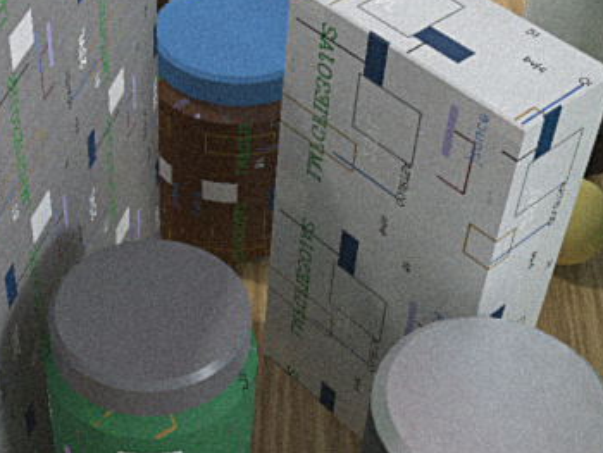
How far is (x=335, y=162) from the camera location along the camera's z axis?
406mm

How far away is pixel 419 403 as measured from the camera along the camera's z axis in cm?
35.5

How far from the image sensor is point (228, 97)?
47.4cm

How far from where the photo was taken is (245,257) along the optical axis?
1.751 ft

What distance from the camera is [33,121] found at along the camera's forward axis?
1.088 feet

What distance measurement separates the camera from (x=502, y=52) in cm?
36.0

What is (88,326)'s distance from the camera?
33.5cm

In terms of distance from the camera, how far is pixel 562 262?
1.787ft
